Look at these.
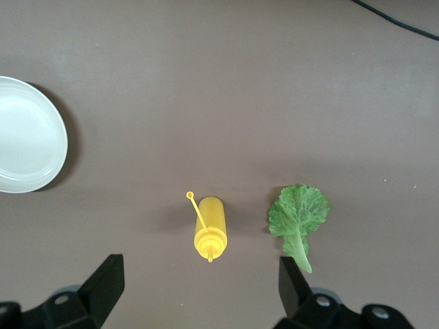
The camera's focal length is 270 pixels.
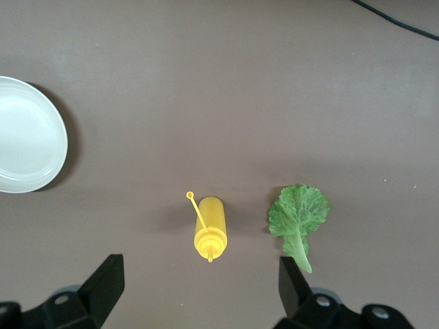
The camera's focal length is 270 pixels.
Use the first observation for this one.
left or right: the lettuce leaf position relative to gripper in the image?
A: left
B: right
B
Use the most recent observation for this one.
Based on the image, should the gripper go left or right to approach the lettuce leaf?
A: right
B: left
A
